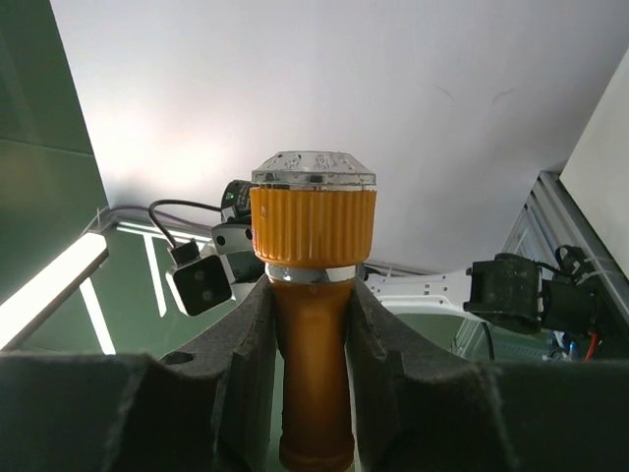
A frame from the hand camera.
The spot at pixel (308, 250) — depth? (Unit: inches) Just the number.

4

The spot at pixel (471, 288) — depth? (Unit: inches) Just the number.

19

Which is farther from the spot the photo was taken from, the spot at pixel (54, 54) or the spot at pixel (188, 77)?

spot at pixel (54, 54)

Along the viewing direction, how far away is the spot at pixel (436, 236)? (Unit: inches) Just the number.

33

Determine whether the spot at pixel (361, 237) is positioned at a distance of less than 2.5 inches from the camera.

No.

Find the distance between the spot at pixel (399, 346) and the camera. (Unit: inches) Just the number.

3

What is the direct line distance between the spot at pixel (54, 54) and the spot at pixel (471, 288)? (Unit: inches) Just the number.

41

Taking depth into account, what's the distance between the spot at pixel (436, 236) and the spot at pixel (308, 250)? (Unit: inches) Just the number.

31

